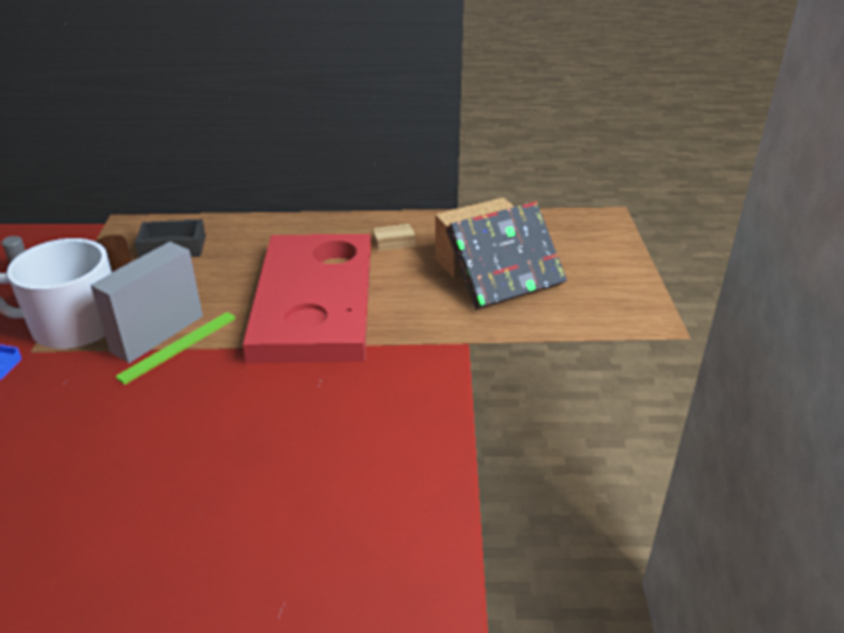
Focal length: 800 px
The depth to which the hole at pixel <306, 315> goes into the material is 0.007 metres.
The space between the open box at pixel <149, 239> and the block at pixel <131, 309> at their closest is 0.101 metres.
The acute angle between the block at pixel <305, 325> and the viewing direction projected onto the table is 1°.
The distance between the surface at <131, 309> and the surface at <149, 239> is 0.185 metres.
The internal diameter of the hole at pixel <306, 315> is 0.043 metres.
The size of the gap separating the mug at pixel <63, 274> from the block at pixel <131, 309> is 0.024 metres.
